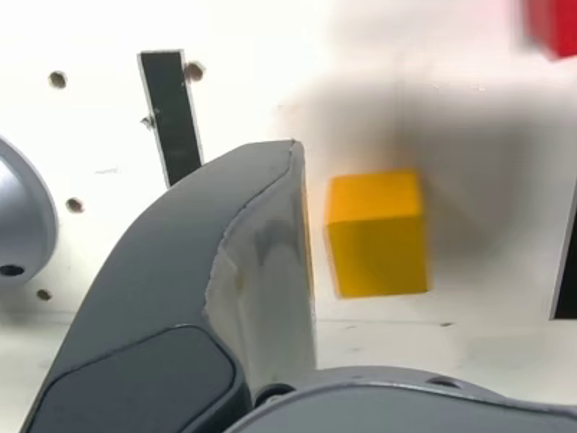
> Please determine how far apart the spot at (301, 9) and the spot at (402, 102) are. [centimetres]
It comes to 5.7 cm.
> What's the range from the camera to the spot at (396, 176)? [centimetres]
The spot at (396, 176) sits about 24.9 cm away.
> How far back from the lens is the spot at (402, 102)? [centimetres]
That's 23.7 cm.
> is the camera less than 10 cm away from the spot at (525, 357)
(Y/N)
N
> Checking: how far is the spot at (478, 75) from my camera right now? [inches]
Its depth is about 8.9 in.
